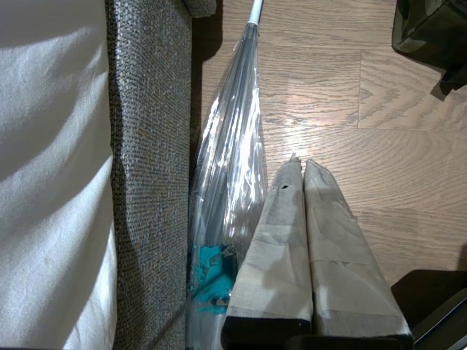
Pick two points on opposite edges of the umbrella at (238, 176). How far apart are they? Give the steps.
True span: about 11.1 cm
Opposite edges: (195, 167), (264, 182)
Span in the image = sqrt((264 - 195)^2 + (182 - 167)^2) = 71 px
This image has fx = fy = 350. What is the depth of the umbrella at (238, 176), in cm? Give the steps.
Depth = focal length * true span / span in the image = 350 * 11.1 / 71 = 54.7 cm
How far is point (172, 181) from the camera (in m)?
0.39
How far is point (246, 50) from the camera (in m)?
0.56
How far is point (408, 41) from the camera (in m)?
0.54
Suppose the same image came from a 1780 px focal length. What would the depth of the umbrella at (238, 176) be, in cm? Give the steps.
Depth = focal length * true span / span in the image = 1780 * 11.1 / 71 = 278.3 cm
